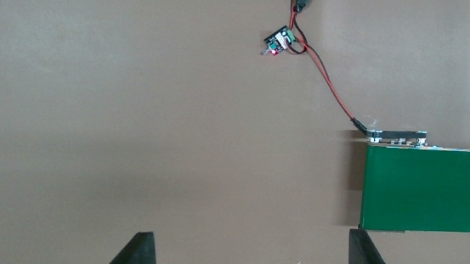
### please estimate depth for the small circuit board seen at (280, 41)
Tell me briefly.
23.5 inches from the camera.

